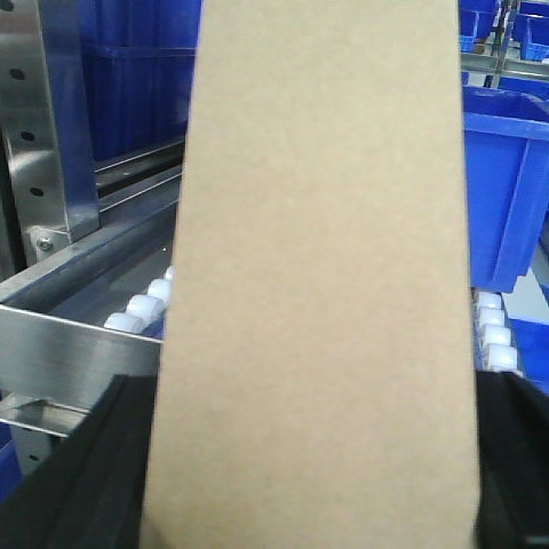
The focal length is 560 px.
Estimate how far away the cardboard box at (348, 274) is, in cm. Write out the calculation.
Physical size ≈ 4.6 cm
Endpoints: (175, 274), (468, 274)
Size in pixels = 468 - 175 = 293 px
Depth = focal length * physical size / size in pixels = 560 * 4.6 / 293 = 8.8 cm
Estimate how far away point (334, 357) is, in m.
0.086
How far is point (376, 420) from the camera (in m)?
0.085
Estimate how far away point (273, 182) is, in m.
0.091
